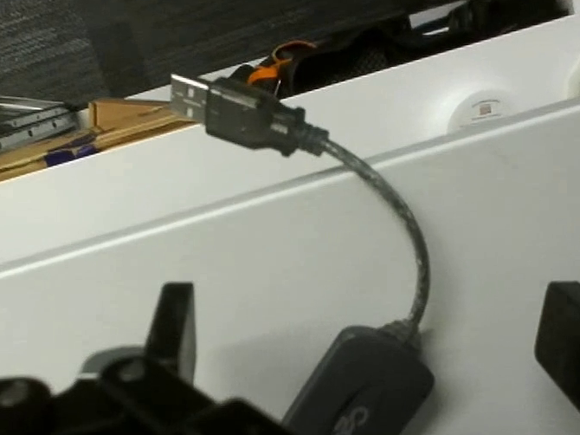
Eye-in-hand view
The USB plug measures 1.7 centimeters across.
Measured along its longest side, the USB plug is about 4.7 centimeters.
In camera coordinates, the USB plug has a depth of 18.2 centimeters.
